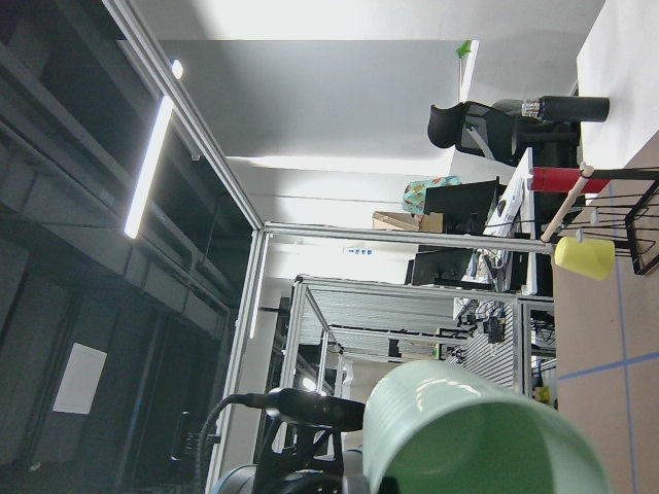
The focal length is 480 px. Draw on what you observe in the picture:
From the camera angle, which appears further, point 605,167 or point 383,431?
point 605,167

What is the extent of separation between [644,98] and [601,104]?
0.672 ft

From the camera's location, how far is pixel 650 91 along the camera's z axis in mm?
1130

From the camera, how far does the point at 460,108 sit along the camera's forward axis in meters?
2.980

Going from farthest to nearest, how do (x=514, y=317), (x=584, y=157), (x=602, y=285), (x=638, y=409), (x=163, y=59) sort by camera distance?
(x=514, y=317) → (x=584, y=157) → (x=602, y=285) → (x=638, y=409) → (x=163, y=59)

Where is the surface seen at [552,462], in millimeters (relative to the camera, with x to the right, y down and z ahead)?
(85, 83, 181)

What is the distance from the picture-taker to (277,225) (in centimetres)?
155.1

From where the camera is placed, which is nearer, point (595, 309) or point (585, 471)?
point (585, 471)

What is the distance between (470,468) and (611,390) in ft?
3.201

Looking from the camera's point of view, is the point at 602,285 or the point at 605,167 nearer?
the point at 602,285

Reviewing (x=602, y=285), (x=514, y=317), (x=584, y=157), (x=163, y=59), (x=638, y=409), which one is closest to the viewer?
(x=163, y=59)

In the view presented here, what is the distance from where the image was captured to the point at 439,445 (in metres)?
0.212

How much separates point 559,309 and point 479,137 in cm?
197.9

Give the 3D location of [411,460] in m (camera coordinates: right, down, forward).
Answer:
(0.036, 0.095, 0.210)

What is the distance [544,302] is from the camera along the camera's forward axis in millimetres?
1979

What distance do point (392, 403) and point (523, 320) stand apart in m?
1.942

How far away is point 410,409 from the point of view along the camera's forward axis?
0.167 metres

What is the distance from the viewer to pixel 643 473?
2.802 ft

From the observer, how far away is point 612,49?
136.5cm

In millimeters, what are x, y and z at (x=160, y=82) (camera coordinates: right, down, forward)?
(-310, -297, 867)

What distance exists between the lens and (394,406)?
7.13 inches

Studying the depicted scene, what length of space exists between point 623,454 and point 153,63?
3.762 feet

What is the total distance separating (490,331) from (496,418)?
2134 millimetres
